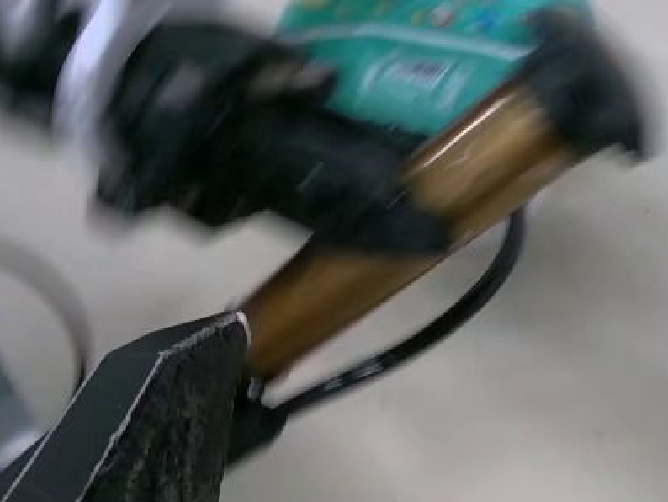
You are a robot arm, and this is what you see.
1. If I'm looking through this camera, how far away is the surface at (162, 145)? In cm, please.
Roughly 19.3 centimetres.
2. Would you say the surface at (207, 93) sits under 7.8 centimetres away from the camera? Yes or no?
no
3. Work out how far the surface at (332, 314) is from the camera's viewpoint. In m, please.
Estimated at 0.209 metres.
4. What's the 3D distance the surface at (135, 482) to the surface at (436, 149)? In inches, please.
approx 5.1 inches
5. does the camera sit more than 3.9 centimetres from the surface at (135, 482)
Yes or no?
yes
